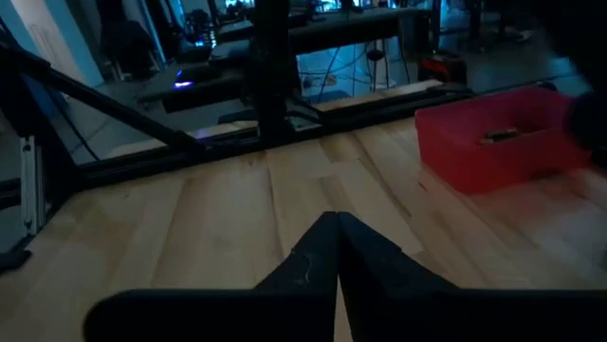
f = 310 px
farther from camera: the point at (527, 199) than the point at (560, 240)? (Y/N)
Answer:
Y.
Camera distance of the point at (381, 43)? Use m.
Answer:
1.088 m.
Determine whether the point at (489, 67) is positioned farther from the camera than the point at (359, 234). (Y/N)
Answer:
Y.
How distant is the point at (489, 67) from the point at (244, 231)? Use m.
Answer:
3.712 m.
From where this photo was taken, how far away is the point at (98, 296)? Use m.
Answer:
0.306 m.
